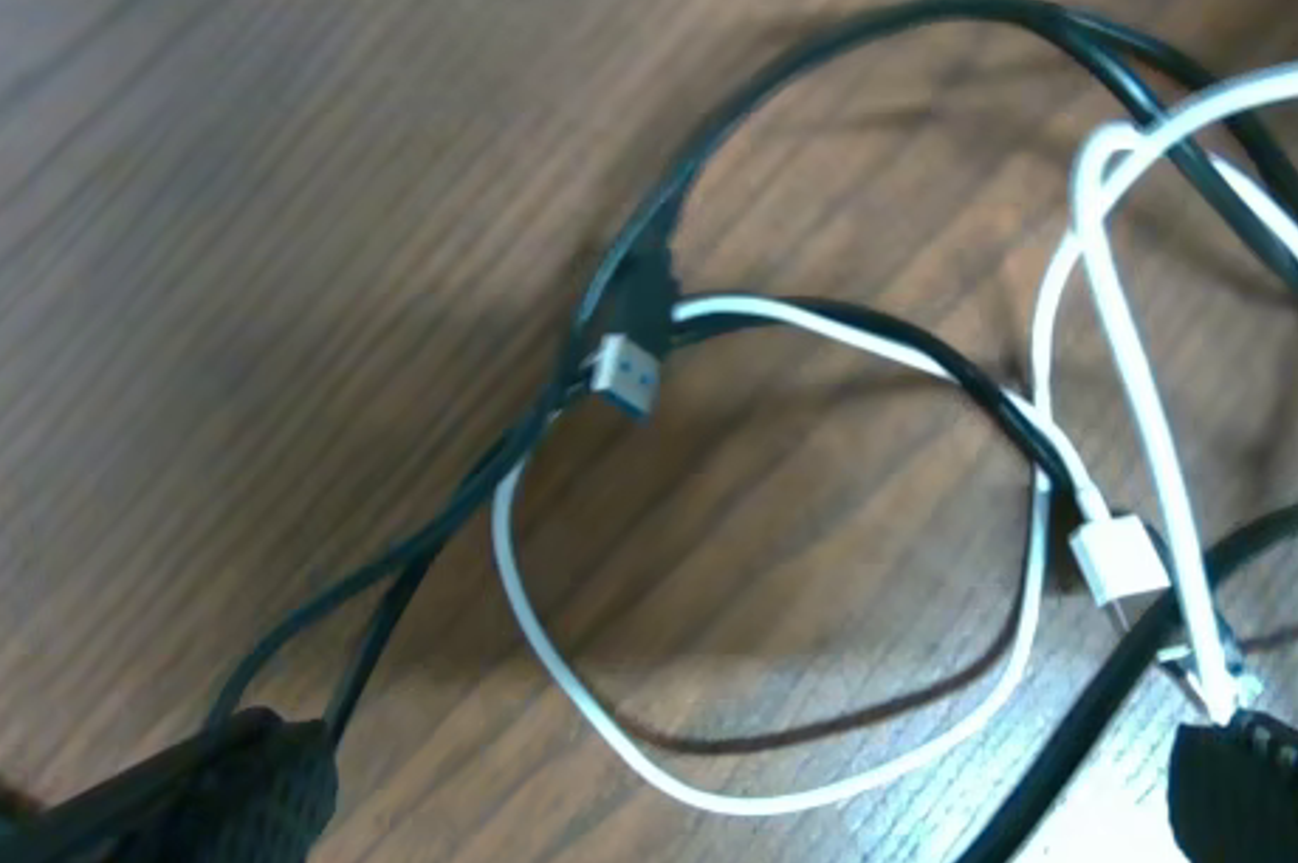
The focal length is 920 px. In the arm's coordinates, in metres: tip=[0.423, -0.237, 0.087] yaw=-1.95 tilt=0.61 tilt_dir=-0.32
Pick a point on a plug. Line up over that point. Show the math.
Plug: pixel (641, 311)
Spot straight below the gripper: (769, 677)
Error right in the image ≈ -0.025 m
Error up in the image ≈ 0.072 m
Image right, in the arm's axes = (cos(yaw), sin(yaw)) = (cos(-1.95), sin(-1.95)) = (-0.370, -0.929)
Image up, in the arm's axes = (-sin(yaw), cos(yaw)) = (0.929, -0.370)
Move = error right × image right + error up × image up = -0.025 × (-0.370, -0.929) + 0.072 × (0.929, -0.370) = (0.076, -0.003) m
New position = tip + move = (0.423, -0.237) + (0.076, -0.003) = (0.499, -0.240) m
Length of the move = √(0.076² + (-0.003)²) = 0.076 m
Lined up to begin with (within 0.02 m)? 0.076 ≥ 0.02, so no
